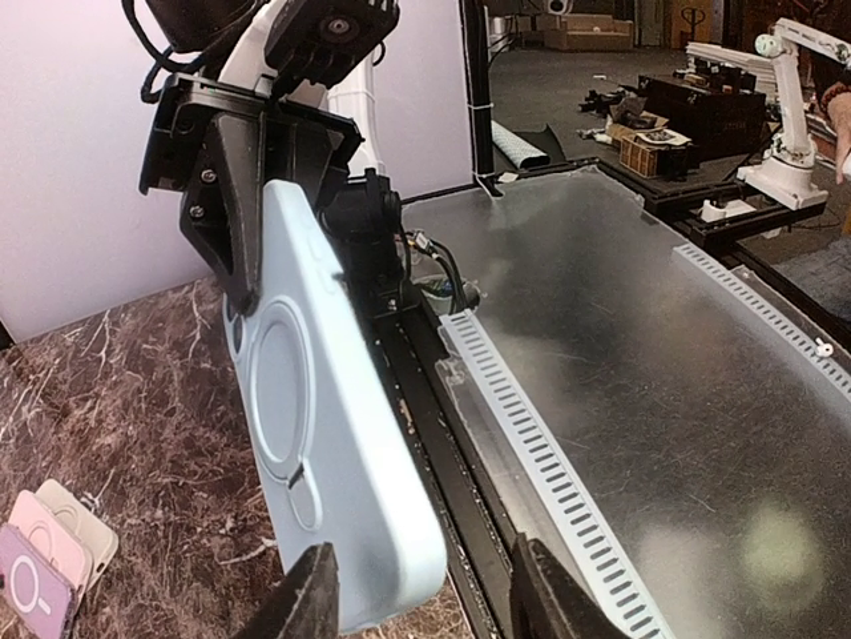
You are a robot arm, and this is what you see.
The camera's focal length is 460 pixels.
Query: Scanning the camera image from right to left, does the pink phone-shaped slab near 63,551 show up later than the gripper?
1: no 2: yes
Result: 2
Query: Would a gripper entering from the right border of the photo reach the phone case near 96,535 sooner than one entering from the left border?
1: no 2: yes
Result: 1
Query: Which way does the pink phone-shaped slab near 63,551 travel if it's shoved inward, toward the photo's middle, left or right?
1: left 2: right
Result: 2
